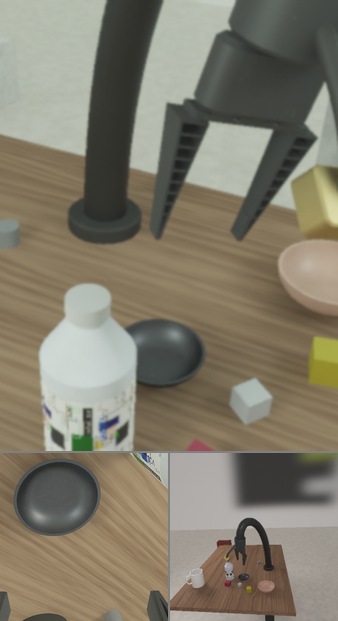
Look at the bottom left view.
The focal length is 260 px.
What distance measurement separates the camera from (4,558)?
0.303m

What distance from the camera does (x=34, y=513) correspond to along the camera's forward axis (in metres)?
0.265

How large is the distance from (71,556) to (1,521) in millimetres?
99

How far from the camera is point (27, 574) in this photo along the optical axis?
0.328 metres

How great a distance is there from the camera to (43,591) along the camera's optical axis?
356 mm

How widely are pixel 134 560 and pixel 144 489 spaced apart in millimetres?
112

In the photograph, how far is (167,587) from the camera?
42.9cm

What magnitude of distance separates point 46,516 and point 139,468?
0.112 m

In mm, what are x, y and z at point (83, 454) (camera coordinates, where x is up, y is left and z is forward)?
(80, 0, 249)

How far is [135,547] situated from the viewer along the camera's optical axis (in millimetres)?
350

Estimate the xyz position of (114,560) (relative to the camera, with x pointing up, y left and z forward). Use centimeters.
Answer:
(-3.2, -4.2, 35.4)

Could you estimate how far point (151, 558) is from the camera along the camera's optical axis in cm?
37.3

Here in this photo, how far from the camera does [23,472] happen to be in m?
0.245

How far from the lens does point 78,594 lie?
380 mm

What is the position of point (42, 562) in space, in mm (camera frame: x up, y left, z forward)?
(-31, 51, 322)
